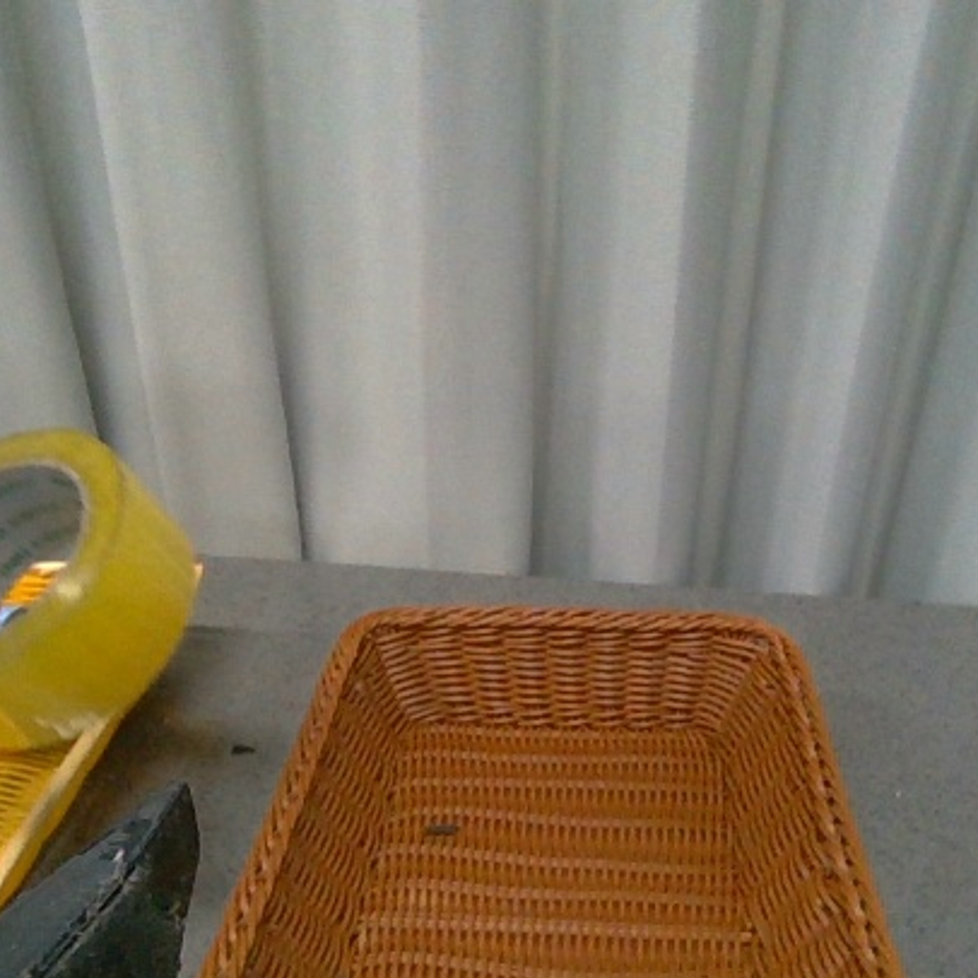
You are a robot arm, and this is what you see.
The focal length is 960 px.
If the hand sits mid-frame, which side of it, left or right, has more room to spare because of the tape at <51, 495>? right
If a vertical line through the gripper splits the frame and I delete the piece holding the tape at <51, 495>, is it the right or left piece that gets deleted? left
